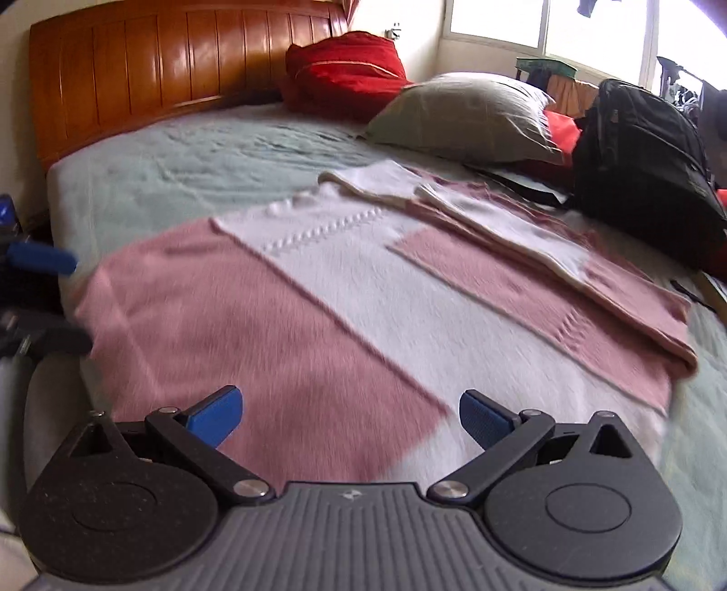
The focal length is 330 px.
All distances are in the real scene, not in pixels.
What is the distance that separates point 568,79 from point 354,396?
6.302ft

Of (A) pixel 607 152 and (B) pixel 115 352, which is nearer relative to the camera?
(B) pixel 115 352

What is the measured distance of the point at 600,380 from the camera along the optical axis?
18.9cm

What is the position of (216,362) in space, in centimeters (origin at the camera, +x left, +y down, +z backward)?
(8.1, 3.0, -19.0)

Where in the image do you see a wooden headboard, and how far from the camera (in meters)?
(150,68), 0.806 meters

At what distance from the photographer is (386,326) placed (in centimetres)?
22.3

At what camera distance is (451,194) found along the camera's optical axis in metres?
0.396

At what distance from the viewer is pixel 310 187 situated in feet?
1.398

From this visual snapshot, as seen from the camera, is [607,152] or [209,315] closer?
[209,315]

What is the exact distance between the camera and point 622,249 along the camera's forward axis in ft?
1.287

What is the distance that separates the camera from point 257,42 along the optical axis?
3.443ft

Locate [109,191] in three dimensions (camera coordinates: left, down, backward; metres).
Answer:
(0.390, -0.195, -0.417)

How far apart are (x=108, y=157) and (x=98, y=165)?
5.5 cm

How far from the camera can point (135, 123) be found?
874 mm

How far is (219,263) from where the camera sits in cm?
26.2

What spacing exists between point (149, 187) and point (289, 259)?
0.318 m

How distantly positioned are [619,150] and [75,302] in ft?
2.417

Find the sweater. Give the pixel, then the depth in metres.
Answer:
(364, 296), 0.245 metres

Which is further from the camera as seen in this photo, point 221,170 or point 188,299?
point 221,170
